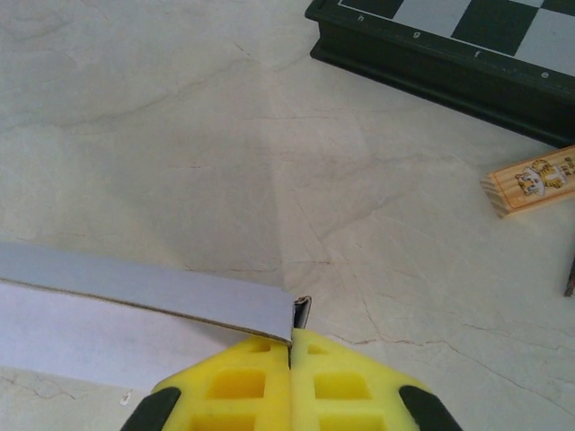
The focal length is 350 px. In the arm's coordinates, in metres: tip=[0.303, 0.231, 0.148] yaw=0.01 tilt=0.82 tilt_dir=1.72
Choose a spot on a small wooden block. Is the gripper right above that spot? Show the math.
Small wooden block: at (537, 181)
Going straight down, the gripper lands at: (321, 346)
Offset right in the picture ≈ 0.137 m
Offset up in the picture ≈ 0.094 m
Picture right, in the arm's axes = (cos(yaw), sin(yaw)) = (cos(0.01), sin(0.01)) = (1.000, 0.010)
Picture up, in the arm's axes = (-sin(yaw), cos(yaw)) = (-0.010, 1.000)
Move = offset right · picture right + offset up · picture up = 0.137 · (1.000, 0.010) + 0.094 · (-0.010, 1.000) = (0.136, 0.095) m
New position = tip + move = (0.303, 0.231) + (0.136, 0.095) = (0.439, 0.326) m
Length of the move = √(0.136² + 0.095²) = 0.166 m
Lined up (within 0.02 m)? 0.166 ≥ 0.02, so no
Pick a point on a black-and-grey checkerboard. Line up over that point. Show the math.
Black-and-grey checkerboard: at (491, 58)
Going straight down, the gripper lands at: (321, 346)
Offset right in the picture ≈ 0.115 m
Offset up in the picture ≈ 0.165 m
Picture right, in the arm's axes = (cos(yaw), sin(yaw)) = (cos(0.01), sin(0.01)) = (1.000, 0.010)
Picture up, in the arm's axes = (-sin(yaw), cos(yaw)) = (-0.010, 1.000)
Move = offset right · picture right + offset up · picture up = 0.115 · (1.000, 0.010) + 0.165 · (-0.010, 1.000) = (0.113, 0.166) m
New position = tip + move = (0.303, 0.231) + (0.113, 0.166) = (0.416, 0.397) m
Length of the move = √(0.113² + 0.166²) = 0.201 m
Lined up already (within 0.02 m)? 0.201 ≥ 0.02, so no
